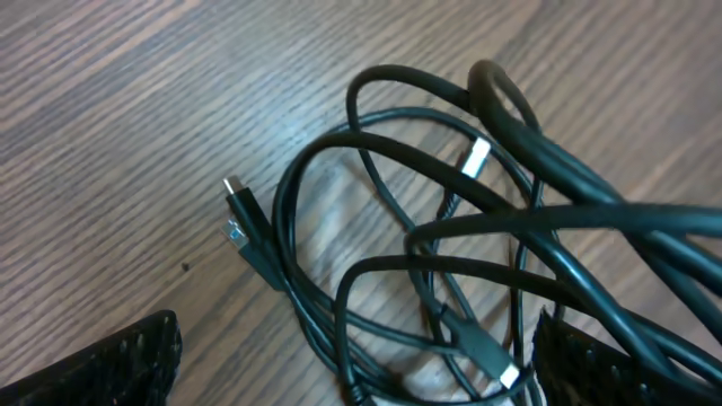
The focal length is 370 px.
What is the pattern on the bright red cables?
The cables are black, not red.

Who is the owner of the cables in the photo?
The photo cannot tell.

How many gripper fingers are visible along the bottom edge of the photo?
There are two gripper fingers visible.

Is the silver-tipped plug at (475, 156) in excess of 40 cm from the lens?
No

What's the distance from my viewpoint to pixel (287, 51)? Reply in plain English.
About 17.3 cm.

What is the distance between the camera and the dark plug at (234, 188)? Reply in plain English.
Around 16.6 cm.

